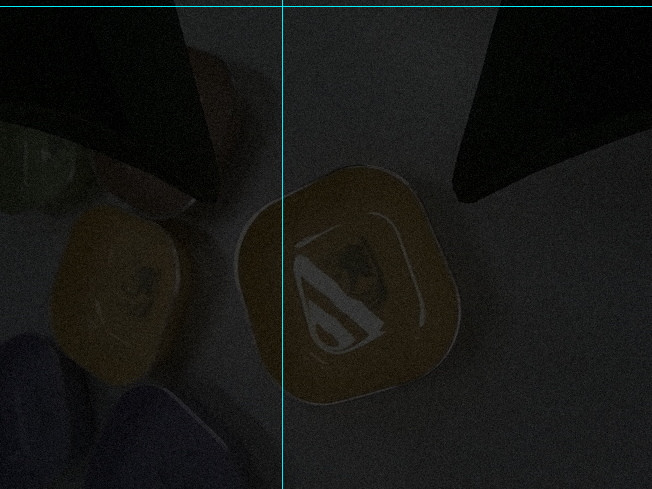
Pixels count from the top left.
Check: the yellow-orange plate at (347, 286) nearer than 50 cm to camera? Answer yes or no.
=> Yes.
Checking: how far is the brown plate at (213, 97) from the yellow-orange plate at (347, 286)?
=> About 20.8 cm apart.
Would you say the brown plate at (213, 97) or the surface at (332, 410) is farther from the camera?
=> It would be the brown plate at (213, 97).
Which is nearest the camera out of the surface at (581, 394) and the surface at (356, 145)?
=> The surface at (581, 394), it seems.
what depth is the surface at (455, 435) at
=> Close to 25.3 cm.
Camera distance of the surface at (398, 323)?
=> The surface at (398, 323) sits about 26.8 cm away.
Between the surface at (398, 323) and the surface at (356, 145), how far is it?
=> About 13.3 cm apart.
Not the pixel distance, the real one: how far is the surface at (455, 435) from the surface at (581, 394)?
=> Roughly 7.8 cm.
